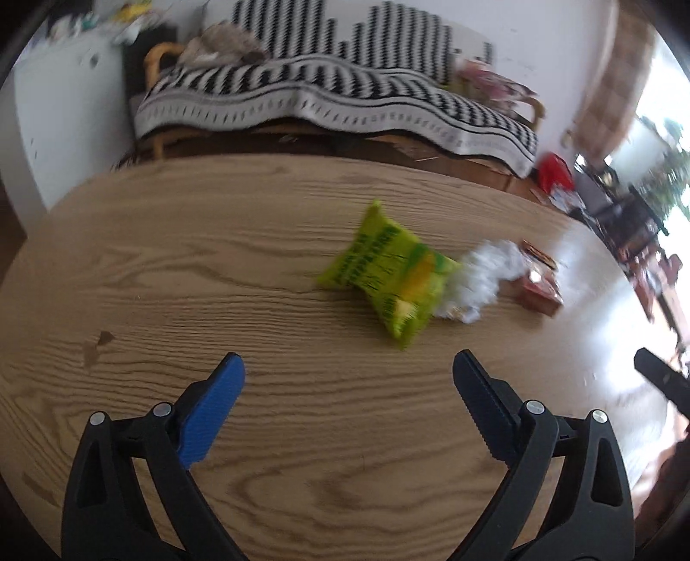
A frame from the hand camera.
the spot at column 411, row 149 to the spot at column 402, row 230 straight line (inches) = 60
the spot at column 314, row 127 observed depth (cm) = 77
